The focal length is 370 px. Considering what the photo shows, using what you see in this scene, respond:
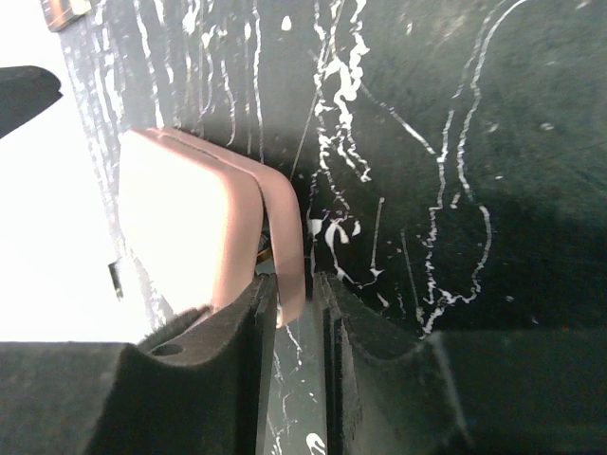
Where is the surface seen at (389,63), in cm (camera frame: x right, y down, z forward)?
(2.3, -4.6, 10.1)

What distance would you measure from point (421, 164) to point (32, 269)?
29.37 inches

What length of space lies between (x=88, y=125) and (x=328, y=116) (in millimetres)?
501

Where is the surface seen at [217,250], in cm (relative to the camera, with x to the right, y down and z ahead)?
(-3.2, 0.7, 14.0)

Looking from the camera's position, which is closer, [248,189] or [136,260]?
[248,189]

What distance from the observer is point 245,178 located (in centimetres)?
13.6

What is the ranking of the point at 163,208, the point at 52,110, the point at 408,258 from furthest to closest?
the point at 52,110
the point at 163,208
the point at 408,258

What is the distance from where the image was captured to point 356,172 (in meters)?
0.12

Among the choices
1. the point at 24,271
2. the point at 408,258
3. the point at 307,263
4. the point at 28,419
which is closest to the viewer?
the point at 28,419

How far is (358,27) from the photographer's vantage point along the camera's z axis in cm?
10.6

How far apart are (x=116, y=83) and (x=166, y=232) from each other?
8.62 inches

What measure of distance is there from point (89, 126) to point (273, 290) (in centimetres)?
49.7

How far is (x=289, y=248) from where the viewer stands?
0.14 metres

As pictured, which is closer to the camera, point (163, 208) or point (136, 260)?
point (163, 208)

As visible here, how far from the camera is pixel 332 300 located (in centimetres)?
10.8

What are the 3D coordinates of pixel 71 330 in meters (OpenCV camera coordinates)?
(-0.465, 0.199, 0.738)

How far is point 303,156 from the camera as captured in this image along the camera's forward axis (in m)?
0.14

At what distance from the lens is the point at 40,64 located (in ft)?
1.71

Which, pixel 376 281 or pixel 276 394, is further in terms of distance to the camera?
pixel 276 394

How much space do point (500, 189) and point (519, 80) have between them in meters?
0.02

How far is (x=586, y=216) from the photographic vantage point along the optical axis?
74 millimetres

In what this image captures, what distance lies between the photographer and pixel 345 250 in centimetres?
13.9

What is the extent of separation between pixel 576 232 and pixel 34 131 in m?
0.68
